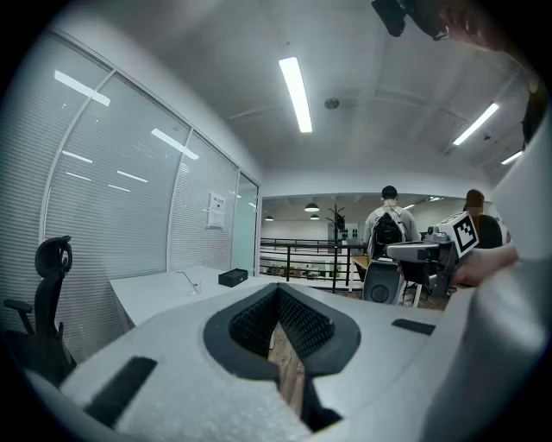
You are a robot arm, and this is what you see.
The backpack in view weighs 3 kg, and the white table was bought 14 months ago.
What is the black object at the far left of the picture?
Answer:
It is an office chair.
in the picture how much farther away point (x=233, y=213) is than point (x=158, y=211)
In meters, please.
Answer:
1.19
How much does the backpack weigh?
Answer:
3 kg
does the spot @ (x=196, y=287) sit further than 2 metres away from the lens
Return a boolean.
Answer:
False
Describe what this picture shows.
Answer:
A fisheye view of a bright office with a gripper in the foreground, a white table and glass partition on the left, and people standing near a railing on the right.
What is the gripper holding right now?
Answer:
Nothing that can be seen.
